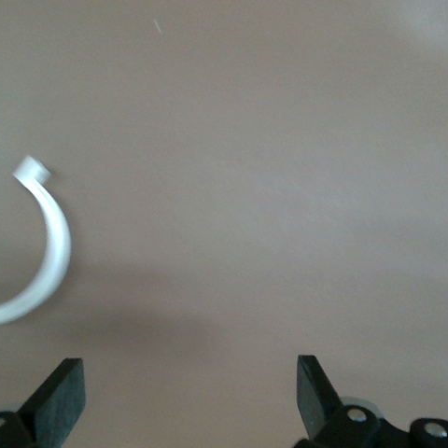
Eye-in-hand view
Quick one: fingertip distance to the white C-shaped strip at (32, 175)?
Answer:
Estimated at 11.6 in.
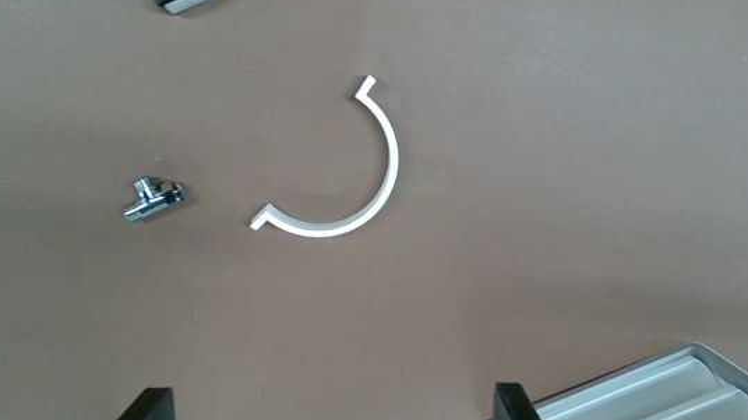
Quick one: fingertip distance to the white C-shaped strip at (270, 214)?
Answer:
Estimated at 16.1 in.
